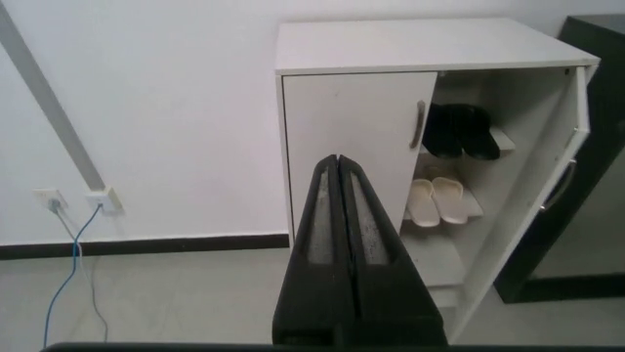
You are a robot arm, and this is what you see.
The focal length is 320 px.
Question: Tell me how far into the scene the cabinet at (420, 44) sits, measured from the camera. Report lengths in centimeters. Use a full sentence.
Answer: The distance between the lens and the cabinet at (420, 44) is 53.4 centimetres.

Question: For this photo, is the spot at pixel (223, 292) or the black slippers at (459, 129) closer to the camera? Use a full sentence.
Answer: Between the black slippers at (459, 129) and the spot at pixel (223, 292), the nearer to the camera turns out to be the black slippers at (459, 129).

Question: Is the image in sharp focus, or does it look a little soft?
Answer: A little soft

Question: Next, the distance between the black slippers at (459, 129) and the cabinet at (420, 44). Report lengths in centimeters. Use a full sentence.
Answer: The black slippers at (459, 129) and the cabinet at (420, 44) sit about 24.9 centimetres from each other.

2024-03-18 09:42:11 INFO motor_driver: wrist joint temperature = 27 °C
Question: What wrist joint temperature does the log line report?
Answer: The log line reports a wrist joint temperature of 27 °C.

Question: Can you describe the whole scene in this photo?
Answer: A white cabinet stands against a pale wall, with its right door open to show a dark pair and a light pair of footwear on shelves. Cables run from wall sockets on the left down to a light floor. A dark gripper reaches into the view from the bottom.

